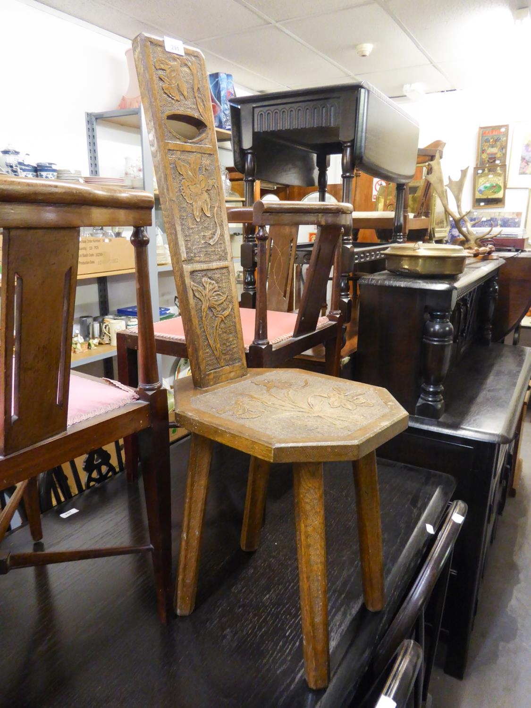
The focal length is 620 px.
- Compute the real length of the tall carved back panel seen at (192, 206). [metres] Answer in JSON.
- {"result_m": 0.58}
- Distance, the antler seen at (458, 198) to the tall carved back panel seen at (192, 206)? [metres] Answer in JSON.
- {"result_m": 1.48}
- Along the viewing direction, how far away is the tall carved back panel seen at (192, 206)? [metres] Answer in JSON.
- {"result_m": 1.02}
